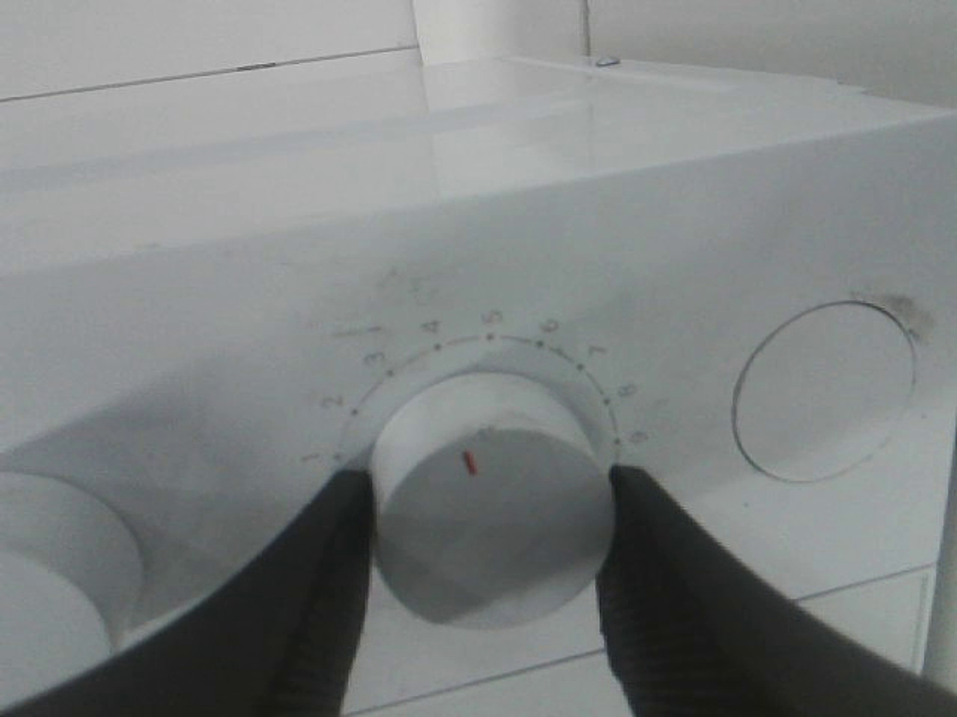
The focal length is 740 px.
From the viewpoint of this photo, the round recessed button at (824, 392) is 13.3 cm away.
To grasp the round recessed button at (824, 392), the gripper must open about 3.6 cm.
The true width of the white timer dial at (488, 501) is 3.4 cm.
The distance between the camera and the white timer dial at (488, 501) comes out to 10.6 cm.
